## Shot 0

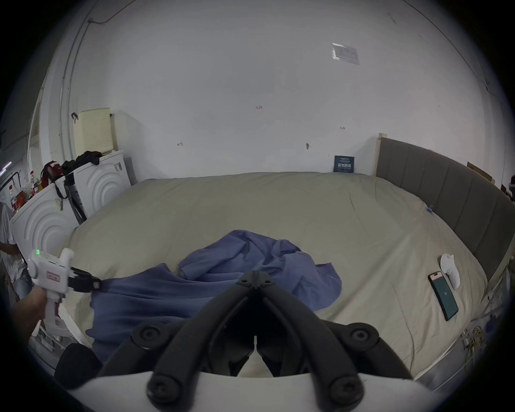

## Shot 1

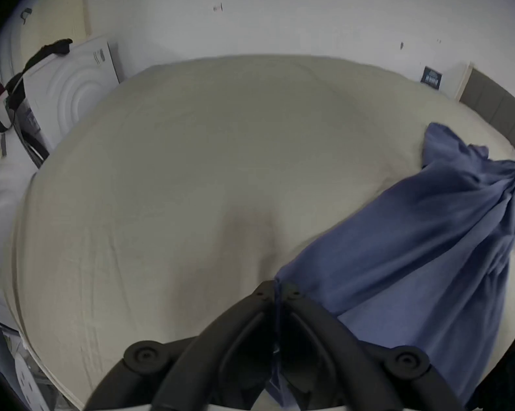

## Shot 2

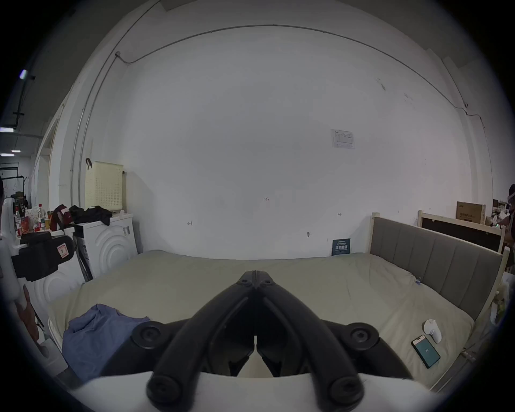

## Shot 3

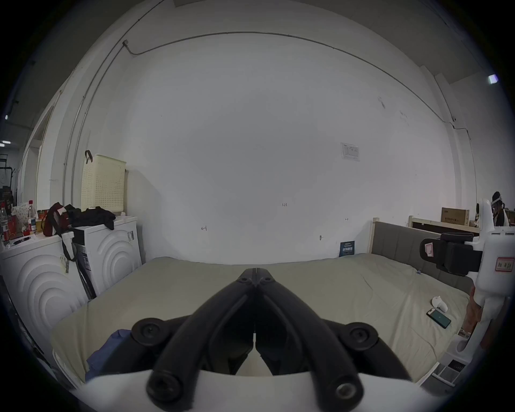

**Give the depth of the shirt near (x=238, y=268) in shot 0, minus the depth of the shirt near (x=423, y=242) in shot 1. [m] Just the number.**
0.206

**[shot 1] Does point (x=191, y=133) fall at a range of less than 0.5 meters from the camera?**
Yes

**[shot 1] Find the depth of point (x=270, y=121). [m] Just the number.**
0.253

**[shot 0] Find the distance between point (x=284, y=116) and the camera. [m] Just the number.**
0.932

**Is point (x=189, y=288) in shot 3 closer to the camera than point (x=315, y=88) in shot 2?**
Yes

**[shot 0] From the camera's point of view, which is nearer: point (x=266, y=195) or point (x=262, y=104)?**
point (x=266, y=195)

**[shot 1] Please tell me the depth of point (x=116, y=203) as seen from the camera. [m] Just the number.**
0.185

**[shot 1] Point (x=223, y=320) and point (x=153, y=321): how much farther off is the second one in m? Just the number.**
0.047

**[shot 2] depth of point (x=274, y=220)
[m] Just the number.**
1.174

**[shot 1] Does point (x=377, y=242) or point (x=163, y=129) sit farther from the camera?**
point (x=163, y=129)

